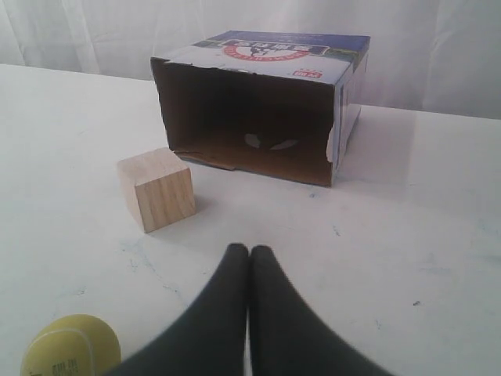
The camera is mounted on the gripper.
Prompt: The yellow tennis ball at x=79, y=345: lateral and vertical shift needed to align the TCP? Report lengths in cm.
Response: left 10.2 / down 11.0

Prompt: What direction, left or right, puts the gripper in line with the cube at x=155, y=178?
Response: left

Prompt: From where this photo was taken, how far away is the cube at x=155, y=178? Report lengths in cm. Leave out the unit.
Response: 38.6

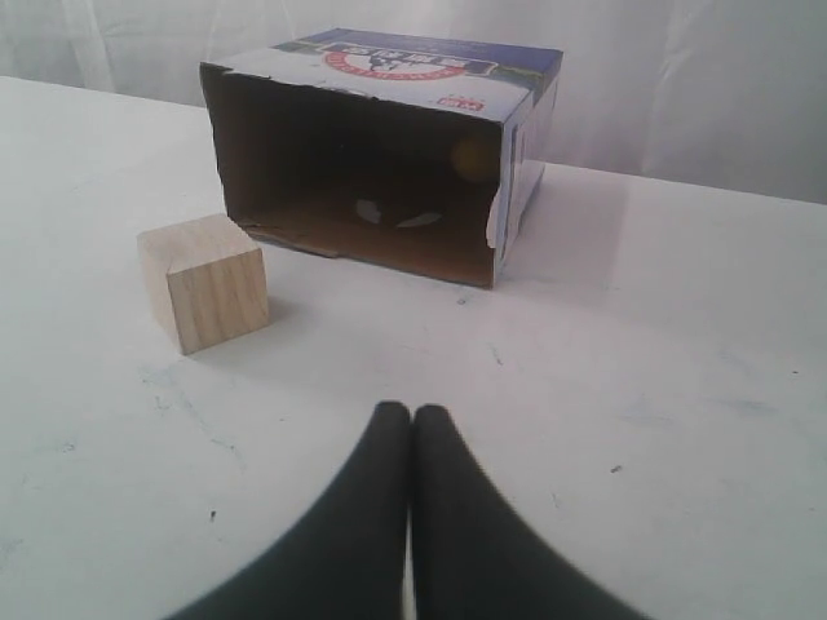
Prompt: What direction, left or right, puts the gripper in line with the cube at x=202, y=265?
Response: left

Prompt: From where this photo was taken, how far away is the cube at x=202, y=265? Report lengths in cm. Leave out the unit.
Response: 38.2

